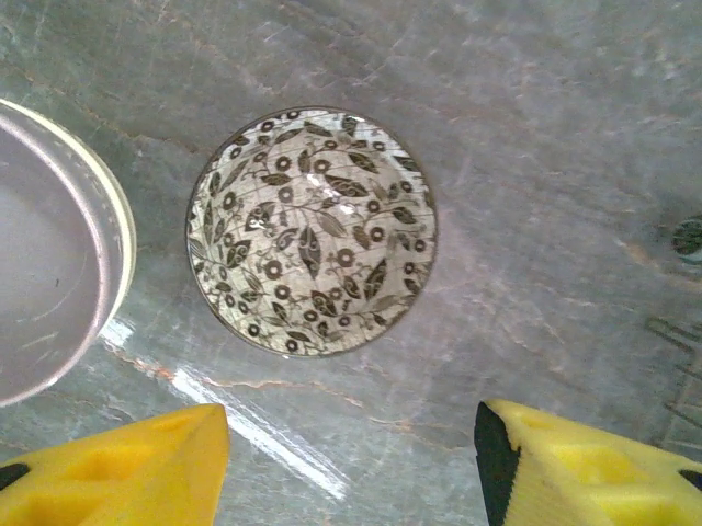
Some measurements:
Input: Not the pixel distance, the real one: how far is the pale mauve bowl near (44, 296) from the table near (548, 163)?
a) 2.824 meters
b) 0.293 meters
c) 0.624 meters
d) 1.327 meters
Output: b
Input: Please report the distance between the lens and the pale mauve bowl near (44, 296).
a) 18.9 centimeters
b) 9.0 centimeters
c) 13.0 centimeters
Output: a
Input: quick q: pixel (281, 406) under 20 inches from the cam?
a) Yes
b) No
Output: a
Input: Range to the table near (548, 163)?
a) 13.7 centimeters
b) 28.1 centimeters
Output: b
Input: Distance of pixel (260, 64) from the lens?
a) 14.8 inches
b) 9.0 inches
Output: b
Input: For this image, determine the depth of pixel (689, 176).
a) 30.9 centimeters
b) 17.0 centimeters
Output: a
